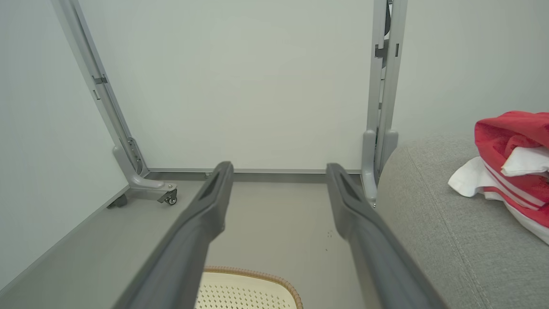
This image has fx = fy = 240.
How far into the scene is the point at x=190, y=49, counting from the camera (cm)? A rough figure will do. Answer: Around 76 centimetres.
Report the depth value at the point at x=145, y=150. (Unit: cm) A rough figure will do. Answer: Around 101 centimetres.
What's the depth of the point at x=305, y=271 in this frame (cm)? A rough figure will do. Answer: Around 62 centimetres.
Is it the case that the point at x=80, y=177 lies farther from the camera than the point at x=194, y=145? Answer: No.
how far is the point at x=143, y=0 from the point at x=80, y=177 in real life
(Unit: cm) A rough figure will do. Answer: Around 62 centimetres.
Can you tell if the point at x=143, y=0 is closer to the camera than the point at x=397, y=206? Answer: No.
